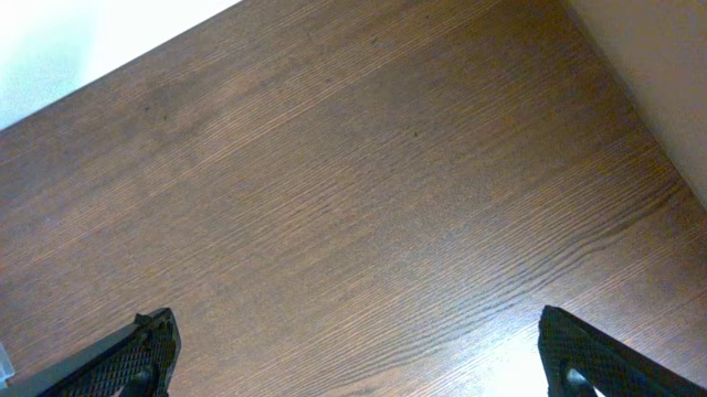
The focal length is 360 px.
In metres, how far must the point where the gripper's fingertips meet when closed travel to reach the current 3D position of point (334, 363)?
0.276

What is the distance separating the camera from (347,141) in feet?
1.213

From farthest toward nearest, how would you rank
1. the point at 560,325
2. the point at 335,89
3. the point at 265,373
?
the point at 335,89, the point at 265,373, the point at 560,325

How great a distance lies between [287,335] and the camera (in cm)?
34.6

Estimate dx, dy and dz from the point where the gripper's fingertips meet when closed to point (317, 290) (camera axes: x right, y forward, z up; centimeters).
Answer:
(-3.2, 25.6, -5.7)

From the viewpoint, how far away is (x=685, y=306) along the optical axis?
33.5 centimetres

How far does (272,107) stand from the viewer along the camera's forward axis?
378 millimetres

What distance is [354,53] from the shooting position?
0.383m

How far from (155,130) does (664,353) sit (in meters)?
0.547

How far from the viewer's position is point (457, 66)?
0.376 meters

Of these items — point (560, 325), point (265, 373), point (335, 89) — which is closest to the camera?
point (560, 325)

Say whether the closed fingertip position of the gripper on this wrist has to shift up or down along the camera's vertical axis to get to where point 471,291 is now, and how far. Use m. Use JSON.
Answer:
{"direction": "down", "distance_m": 0.057}

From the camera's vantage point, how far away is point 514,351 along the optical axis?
0.336m

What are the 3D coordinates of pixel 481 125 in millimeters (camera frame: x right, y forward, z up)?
(134, 367, 74)

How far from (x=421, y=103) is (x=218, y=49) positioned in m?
0.228

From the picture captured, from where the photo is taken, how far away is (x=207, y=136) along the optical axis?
0.376 metres

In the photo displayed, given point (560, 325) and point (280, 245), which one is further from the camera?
point (280, 245)

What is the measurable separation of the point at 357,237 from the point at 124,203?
0.802 ft

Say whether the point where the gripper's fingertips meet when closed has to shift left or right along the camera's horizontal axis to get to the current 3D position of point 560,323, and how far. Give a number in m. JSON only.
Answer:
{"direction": "right", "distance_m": 0.051}

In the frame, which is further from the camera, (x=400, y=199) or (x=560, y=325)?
(x=400, y=199)

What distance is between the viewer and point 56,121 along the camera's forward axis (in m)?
0.385

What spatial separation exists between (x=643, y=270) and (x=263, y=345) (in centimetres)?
37.3

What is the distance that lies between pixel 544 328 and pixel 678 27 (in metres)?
0.351

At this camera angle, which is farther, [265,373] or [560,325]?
[265,373]

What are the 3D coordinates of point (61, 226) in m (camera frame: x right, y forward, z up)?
(-0.300, 0.369, -0.031)

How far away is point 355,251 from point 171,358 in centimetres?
26.7

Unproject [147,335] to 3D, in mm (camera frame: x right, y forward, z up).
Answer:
(-47, 82, -32)
